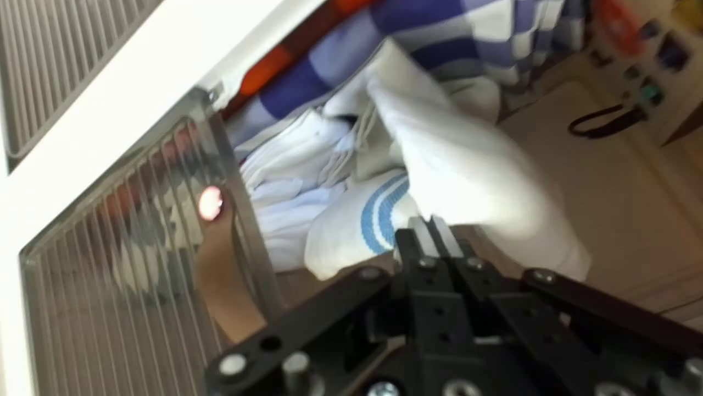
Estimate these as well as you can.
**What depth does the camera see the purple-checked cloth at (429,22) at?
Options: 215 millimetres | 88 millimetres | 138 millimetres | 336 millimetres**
215 millimetres

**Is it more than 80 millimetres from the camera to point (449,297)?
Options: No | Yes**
Yes

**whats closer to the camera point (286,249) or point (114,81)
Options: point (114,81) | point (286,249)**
point (114,81)

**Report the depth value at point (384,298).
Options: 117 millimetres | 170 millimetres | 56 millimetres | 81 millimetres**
117 millimetres

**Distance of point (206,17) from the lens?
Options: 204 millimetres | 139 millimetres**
204 millimetres

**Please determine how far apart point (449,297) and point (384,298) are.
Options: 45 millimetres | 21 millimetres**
21 millimetres

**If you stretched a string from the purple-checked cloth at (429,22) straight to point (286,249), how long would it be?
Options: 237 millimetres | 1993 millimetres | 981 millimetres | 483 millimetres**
237 millimetres

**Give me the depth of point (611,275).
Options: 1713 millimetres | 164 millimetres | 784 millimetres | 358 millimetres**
358 millimetres

